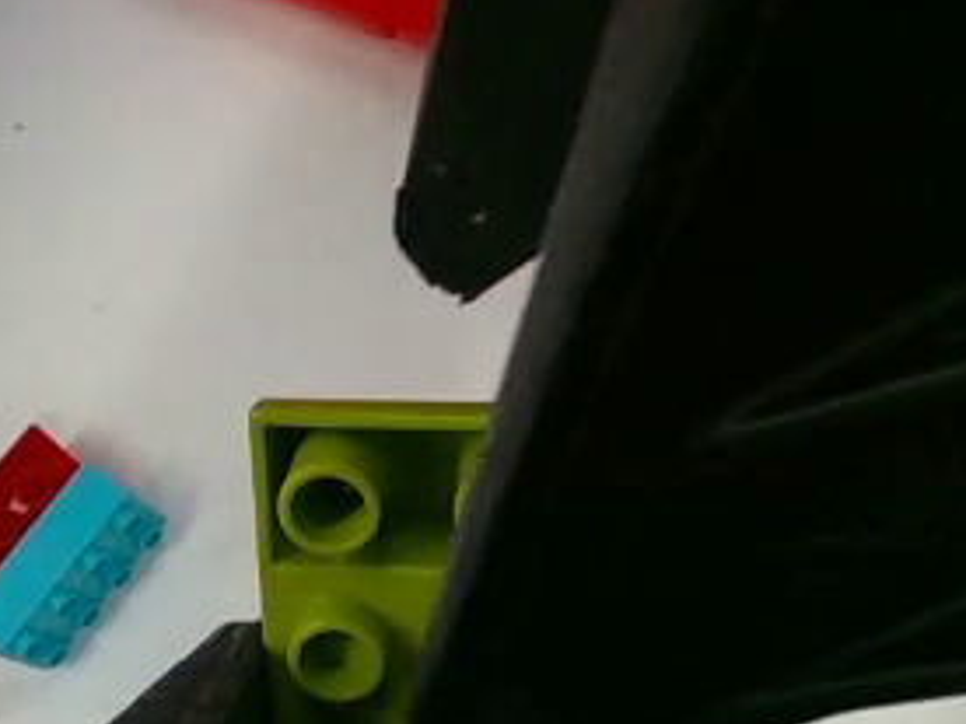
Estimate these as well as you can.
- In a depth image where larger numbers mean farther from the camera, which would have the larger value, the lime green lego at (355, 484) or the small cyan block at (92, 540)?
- The small cyan block.
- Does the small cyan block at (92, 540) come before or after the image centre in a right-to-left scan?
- After.
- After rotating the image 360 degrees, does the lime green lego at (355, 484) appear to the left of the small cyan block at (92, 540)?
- No.
